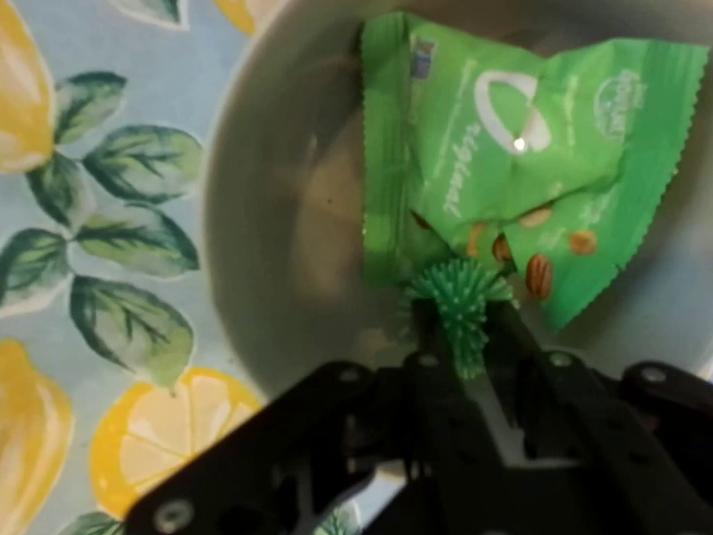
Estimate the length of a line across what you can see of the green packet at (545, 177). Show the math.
Physical size ~ 8.1 cm
Edge pixels: (364, 158), (664, 190)
Apparent size = sqrt((664 - 364)**2 + (190 - 158)**2) = 302 px
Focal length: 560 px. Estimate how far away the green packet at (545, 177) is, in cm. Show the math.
Distance = focal length * physical size / apparent size = 560 * 8.1 / 302 = 15.0 cm
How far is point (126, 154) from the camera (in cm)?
17.7
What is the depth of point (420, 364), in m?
0.126
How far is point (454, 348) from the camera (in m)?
0.167
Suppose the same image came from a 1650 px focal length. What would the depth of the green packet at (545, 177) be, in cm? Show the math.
Distance = focal length * physical size / apparent size = 1650 * 8.1 / 302 = 44.3 cm
